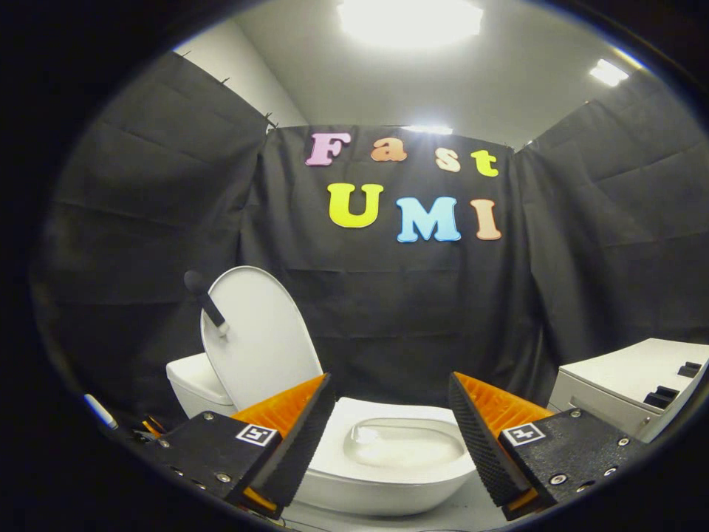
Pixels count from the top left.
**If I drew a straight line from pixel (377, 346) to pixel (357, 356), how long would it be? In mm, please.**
about 111 millimeters

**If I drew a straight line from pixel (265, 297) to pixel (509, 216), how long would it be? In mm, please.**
about 1347 millimeters

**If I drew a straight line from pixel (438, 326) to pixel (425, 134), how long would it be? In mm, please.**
about 1438 millimeters

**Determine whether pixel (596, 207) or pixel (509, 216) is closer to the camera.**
pixel (596, 207)

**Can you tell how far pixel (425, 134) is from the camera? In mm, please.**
about 1403 millimeters

